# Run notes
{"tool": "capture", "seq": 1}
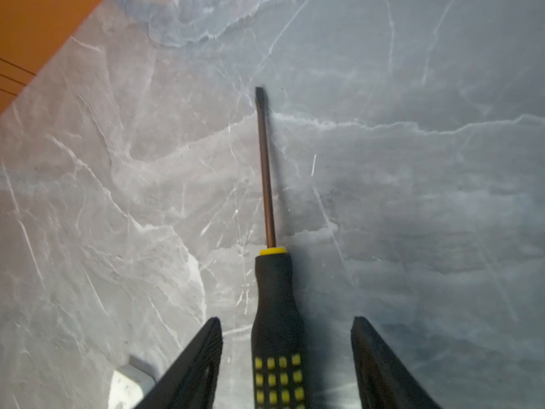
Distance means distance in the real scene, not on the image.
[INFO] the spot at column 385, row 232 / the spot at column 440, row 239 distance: 0.8in
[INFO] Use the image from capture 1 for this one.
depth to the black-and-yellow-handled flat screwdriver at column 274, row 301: 4.3in
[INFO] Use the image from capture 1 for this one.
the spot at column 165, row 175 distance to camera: 7.6in
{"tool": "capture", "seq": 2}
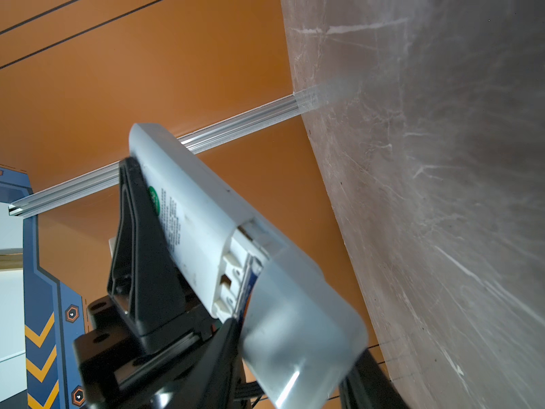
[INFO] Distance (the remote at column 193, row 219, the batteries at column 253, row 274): 1.3in
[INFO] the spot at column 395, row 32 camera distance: 4.3in
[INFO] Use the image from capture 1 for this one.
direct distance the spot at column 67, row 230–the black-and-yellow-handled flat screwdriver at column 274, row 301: 10.8in
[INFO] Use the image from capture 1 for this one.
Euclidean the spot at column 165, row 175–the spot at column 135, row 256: 2.7in
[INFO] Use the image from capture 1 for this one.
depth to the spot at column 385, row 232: 4.1in
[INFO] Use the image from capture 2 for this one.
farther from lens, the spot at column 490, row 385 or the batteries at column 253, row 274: the spot at column 490, row 385
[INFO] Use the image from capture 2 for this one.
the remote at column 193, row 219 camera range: 3.7in
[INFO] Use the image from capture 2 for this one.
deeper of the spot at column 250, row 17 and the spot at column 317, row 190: the spot at column 317, row 190
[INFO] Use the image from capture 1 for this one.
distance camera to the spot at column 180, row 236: 6.9in
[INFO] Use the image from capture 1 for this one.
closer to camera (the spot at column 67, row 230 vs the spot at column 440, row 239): the spot at column 440, row 239
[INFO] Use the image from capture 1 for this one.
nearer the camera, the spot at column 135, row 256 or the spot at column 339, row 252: the spot at column 339, row 252
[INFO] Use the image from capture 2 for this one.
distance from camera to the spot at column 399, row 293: 9.3in
